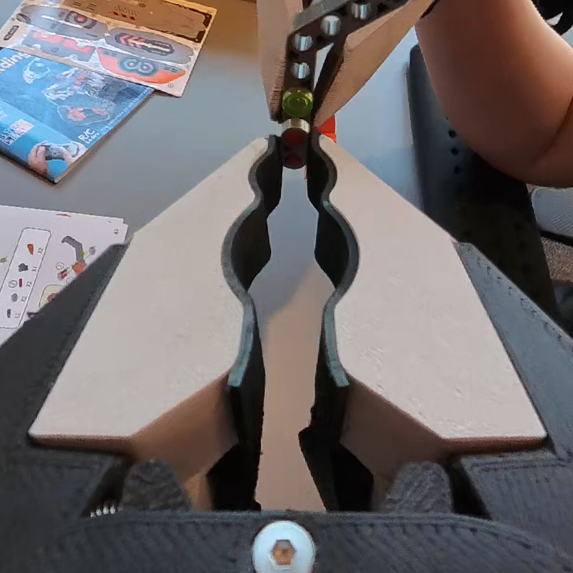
Which object lies further away from the lens, pixel (482, 177) or pixel (359, 358)?
pixel (482, 177)
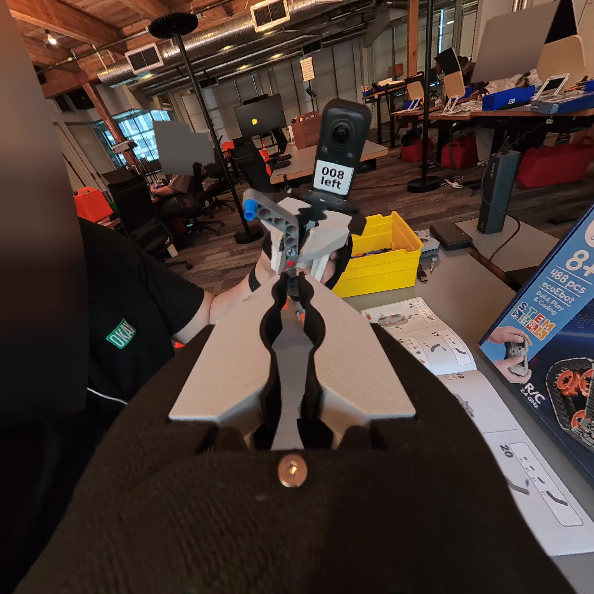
Which object lies further away from the lens, pixel (374, 206) or pixel (178, 292)?
pixel (374, 206)
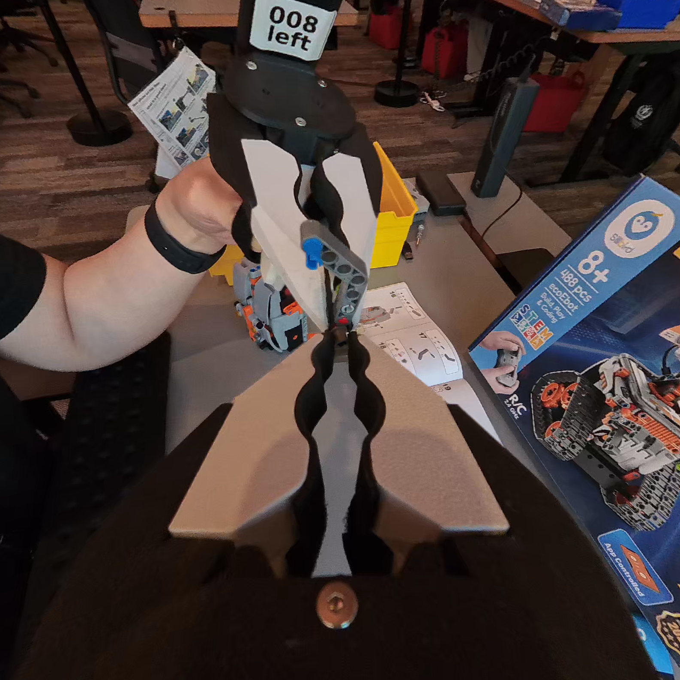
Which object lies further away from the lens, pixel (1, 167) or pixel (179, 201)?
pixel (1, 167)
